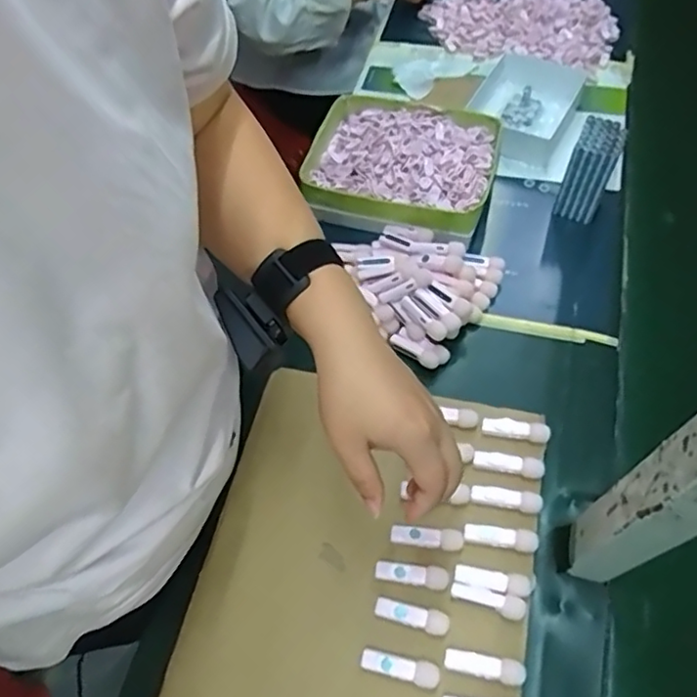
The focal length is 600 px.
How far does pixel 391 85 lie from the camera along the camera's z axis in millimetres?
943

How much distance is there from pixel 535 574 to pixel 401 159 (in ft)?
1.667

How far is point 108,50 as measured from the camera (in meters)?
0.251

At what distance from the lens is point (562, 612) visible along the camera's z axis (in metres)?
0.534

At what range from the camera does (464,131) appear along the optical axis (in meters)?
0.803

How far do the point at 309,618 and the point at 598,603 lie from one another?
259 millimetres

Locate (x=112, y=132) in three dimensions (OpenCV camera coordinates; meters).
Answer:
(-0.099, -0.091, 0.253)

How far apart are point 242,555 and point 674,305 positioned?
1.966 ft

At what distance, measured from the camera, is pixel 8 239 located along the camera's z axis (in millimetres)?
223

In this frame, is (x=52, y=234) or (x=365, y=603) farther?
(x=365, y=603)

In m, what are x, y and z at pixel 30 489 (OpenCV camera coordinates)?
(-0.132, 0.059, 0.250)

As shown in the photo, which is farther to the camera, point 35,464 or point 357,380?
point 357,380

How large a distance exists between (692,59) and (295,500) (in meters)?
1.098

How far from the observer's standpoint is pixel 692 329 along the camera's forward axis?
739mm

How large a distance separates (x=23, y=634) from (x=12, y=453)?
0.270 meters

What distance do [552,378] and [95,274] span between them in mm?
538

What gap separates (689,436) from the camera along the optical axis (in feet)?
1.123

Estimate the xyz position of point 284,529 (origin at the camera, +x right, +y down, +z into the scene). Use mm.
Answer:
(-62, 177, 586)

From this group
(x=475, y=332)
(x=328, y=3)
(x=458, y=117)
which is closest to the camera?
(x=475, y=332)

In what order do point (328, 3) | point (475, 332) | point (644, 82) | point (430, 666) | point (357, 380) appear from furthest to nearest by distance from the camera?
point (644, 82) > point (328, 3) > point (475, 332) > point (430, 666) > point (357, 380)

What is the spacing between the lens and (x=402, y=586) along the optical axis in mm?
535

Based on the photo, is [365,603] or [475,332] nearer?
[365,603]

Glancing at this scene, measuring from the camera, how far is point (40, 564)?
32.4 centimetres
